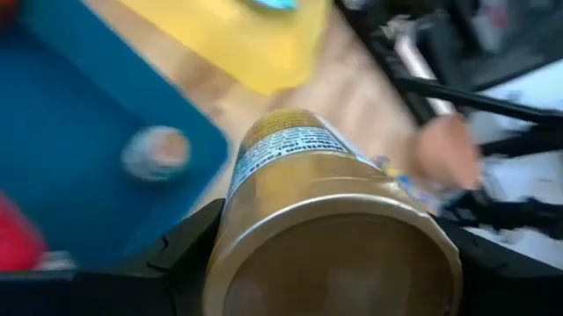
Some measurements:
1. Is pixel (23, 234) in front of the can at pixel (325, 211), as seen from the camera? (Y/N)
N
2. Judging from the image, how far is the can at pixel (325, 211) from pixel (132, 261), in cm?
4.3 cm
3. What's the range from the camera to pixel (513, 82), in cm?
167.2 cm
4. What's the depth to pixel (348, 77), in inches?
18.8 in
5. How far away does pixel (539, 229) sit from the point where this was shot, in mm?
640 mm
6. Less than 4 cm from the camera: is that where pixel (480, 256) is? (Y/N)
N
